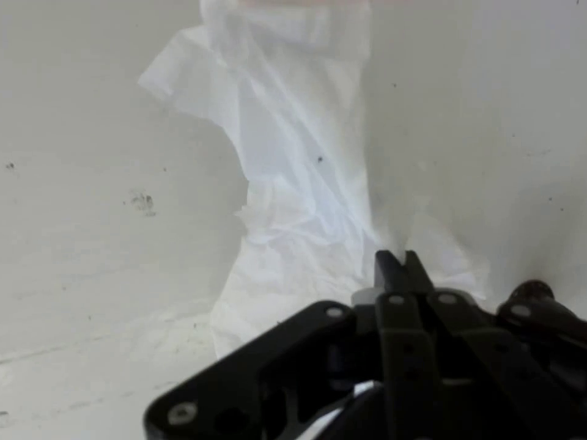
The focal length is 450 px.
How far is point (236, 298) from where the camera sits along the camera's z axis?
25.6 cm

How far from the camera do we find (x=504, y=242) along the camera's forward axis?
0.303m

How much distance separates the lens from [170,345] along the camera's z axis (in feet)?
0.873

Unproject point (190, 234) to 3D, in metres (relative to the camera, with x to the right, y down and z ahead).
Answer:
(-0.057, 0.008, 0.254)

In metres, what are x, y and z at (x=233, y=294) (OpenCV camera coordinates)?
(-0.034, 0.042, 0.258)

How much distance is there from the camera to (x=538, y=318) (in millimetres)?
113

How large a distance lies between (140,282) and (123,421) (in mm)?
87

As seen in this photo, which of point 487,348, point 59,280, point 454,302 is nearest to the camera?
point 487,348

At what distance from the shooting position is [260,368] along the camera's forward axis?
9.8 centimetres

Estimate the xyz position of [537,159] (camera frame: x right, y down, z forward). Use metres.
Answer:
(0.164, -0.041, 0.294)

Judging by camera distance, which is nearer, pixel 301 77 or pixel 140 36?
pixel 301 77

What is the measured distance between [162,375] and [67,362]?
0.051 m

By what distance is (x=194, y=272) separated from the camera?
0.259 meters

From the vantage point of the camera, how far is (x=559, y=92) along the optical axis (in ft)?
0.936

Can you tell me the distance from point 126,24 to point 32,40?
43 millimetres

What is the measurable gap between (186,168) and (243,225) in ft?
0.145

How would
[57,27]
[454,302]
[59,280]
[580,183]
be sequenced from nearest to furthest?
1. [454,302]
2. [57,27]
3. [59,280]
4. [580,183]

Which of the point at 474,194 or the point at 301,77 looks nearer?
the point at 301,77

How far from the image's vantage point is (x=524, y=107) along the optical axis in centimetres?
28.2

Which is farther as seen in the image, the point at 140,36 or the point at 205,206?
the point at 205,206

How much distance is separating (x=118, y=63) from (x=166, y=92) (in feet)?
0.084

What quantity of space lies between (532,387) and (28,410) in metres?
0.269

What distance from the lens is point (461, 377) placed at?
10.3cm
